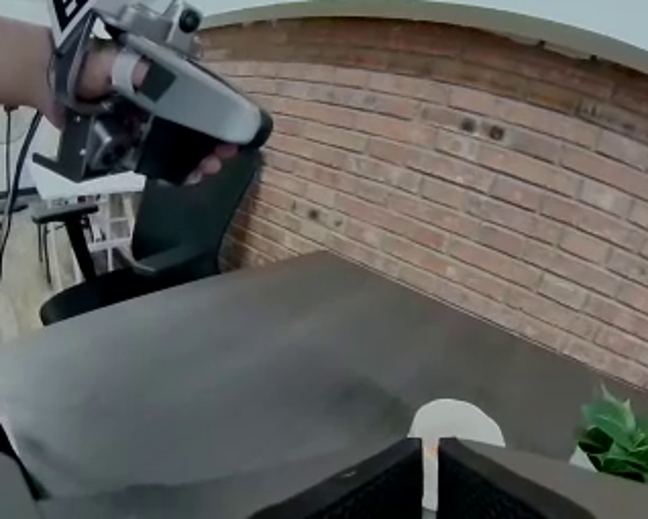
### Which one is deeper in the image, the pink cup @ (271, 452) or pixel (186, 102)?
No pink cup in view

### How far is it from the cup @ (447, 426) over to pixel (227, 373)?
About 305 mm

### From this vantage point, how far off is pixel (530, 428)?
About 356 mm

